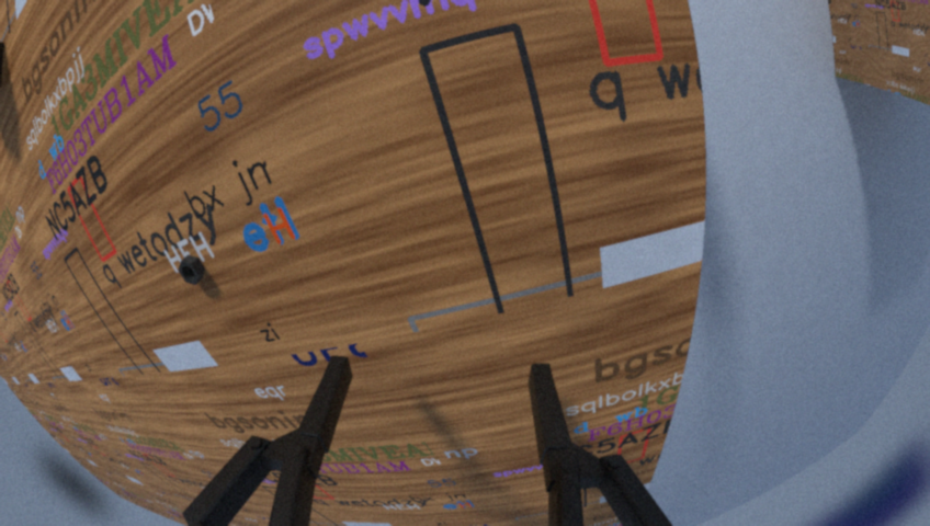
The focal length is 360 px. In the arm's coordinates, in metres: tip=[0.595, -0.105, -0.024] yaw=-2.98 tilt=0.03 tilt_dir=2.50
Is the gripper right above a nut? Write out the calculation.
Nut: pixel (188, 272)
Going straight down, the gripper lands at: (441, 319)
Error right in the picture ~ -0.132 m
Error up in the picture ~ 0.026 m
Picture right, in the arm's axes = (cos(yaw), sin(yaw)) = (cos(-2.98), sin(-2.98)) = (-0.987, -0.161)
Picture up, in the arm's axes = (-sin(yaw), cos(yaw)) = (0.161, -0.987)
Move = error right * picture right + error up * picture up = -0.132 * (-0.987, -0.161) + 0.026 * (0.161, -0.987) = (0.134, -0.004) m
Target = tip + move = (0.595, -0.105) + (0.134, -0.004) = (0.729, -0.109) m
Distance to move = sqrt(0.134**2 + (-0.004)**2) = 0.134 m
Lined up (within 0.02 m)? 0.134 >= 0.02, so no
